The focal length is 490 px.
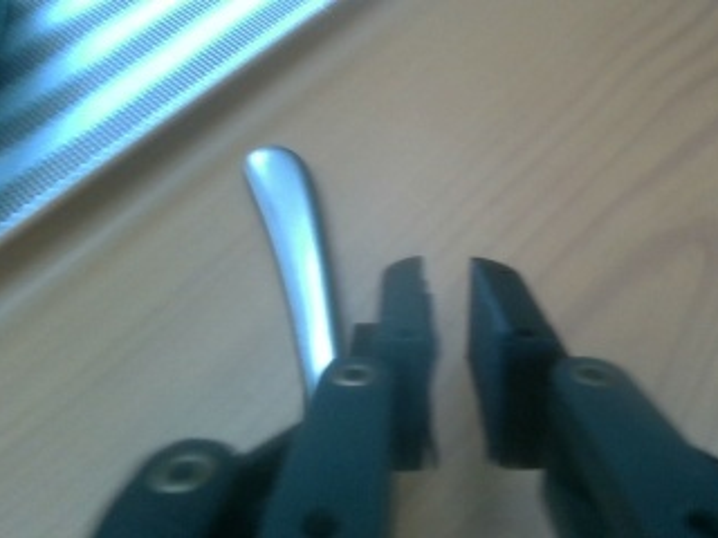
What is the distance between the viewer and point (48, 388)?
12.7 cm

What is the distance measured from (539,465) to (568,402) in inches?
0.81

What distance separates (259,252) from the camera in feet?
0.460

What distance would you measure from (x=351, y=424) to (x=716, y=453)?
0.111 m

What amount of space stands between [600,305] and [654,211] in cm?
3.8

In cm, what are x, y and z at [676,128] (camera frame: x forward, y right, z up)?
(15.7, 10.8, 4.8)

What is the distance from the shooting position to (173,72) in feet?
0.559

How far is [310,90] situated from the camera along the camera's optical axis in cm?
16.2

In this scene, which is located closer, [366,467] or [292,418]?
[366,467]

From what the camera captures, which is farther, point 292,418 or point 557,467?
point 292,418

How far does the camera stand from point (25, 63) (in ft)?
0.562

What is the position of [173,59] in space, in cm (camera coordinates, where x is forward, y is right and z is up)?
(17.3, -6.3, 7.2)

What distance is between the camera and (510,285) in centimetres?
9.1

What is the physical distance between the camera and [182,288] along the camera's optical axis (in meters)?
0.136

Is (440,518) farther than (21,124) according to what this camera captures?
No

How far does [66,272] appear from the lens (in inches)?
5.44

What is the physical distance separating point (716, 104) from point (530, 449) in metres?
0.155

